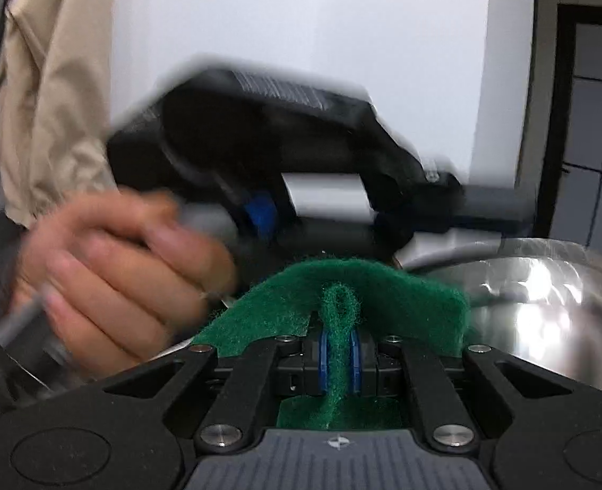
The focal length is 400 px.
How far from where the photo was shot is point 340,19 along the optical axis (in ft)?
2.631

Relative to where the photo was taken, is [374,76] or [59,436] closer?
[59,436]

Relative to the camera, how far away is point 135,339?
0.503ft

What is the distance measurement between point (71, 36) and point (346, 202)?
2.118 feet

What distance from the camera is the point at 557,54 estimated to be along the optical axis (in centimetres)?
171.2

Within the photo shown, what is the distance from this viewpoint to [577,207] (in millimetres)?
1778

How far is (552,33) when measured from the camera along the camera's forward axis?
1.707 m

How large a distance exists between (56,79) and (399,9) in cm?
64.7

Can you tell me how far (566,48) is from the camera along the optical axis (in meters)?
1.669

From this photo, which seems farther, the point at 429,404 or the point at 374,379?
the point at 374,379

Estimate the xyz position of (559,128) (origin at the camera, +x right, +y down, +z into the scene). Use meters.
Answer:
(1.416, -0.639, 1.778)

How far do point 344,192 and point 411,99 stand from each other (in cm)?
25.9

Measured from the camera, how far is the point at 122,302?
0.492 feet

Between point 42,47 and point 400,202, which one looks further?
point 42,47

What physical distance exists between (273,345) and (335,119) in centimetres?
7.7

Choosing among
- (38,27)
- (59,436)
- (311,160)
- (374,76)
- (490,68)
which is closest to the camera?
(59,436)

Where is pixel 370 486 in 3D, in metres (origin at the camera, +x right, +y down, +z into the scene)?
(0.009, 0.034, 0.048)

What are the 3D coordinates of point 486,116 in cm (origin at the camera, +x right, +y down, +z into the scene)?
(33.2, -23.2, 63.0)

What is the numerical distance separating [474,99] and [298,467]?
68.9cm

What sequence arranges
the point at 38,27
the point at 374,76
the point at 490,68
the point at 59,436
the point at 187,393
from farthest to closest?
the point at 374,76, the point at 490,68, the point at 38,27, the point at 187,393, the point at 59,436

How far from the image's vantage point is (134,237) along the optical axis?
15.5cm

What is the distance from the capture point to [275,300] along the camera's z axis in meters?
0.126

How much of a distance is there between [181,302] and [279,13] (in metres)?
0.872
